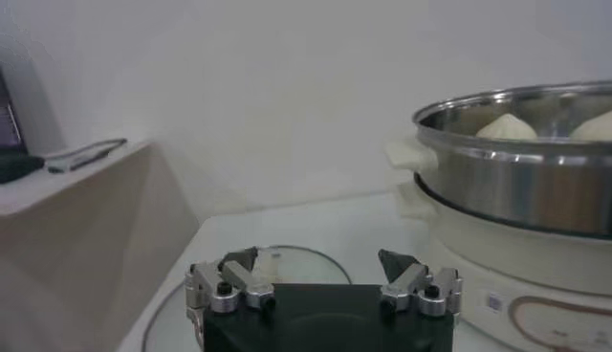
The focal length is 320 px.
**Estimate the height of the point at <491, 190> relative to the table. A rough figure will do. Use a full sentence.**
Relative to the table, the height of the point at <491, 190> is 18 centimeters.

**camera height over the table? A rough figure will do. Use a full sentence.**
The lens's height over the table is 30 centimeters.

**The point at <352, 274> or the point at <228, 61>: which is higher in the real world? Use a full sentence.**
The one that's higher is the point at <228, 61>.

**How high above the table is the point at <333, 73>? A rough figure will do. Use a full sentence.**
Measured up from the table, the point at <333, 73> is at 27 centimeters.

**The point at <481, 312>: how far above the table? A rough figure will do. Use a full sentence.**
The point at <481, 312> is 4 centimeters above the table.

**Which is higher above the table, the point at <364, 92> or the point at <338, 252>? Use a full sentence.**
The one that's higher is the point at <364, 92>.

